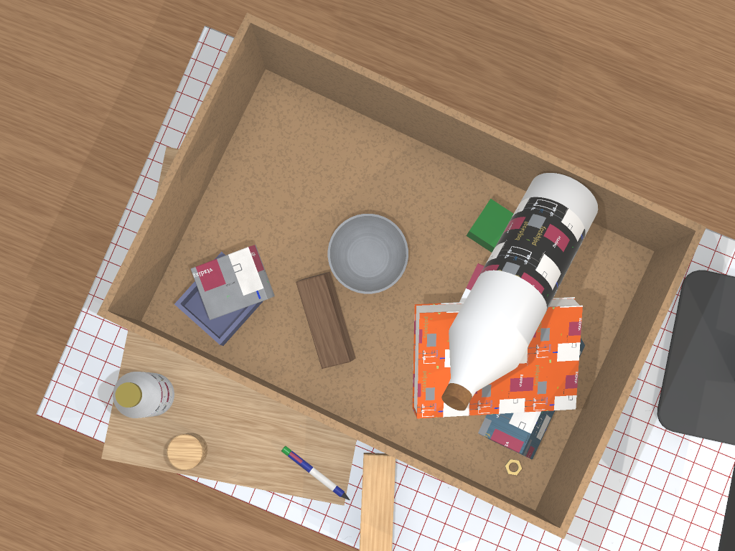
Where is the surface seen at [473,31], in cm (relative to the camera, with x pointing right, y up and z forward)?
(19.7, 45.4, 234.7)

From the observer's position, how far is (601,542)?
1.66 meters

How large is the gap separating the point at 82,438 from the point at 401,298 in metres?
0.86

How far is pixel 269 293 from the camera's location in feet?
5.34

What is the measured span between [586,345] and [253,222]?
1.561ft

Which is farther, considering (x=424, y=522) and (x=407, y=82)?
(x=407, y=82)

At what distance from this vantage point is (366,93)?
1.58m

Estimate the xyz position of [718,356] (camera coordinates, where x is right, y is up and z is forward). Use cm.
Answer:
(46.7, -10.8, 167.4)

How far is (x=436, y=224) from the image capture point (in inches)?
66.86

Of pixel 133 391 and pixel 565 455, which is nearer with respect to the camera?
pixel 133 391

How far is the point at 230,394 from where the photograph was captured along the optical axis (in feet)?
5.51

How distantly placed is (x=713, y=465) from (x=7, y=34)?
1.49 meters

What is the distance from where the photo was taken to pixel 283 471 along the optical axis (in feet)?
5.48

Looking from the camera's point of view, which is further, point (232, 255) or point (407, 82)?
point (407, 82)

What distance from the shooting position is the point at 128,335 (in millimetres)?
1688

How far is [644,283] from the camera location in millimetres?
1649

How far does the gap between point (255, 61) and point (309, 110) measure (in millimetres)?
116

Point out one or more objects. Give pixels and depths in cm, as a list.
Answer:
- bottle (143, 394): 152.9 cm
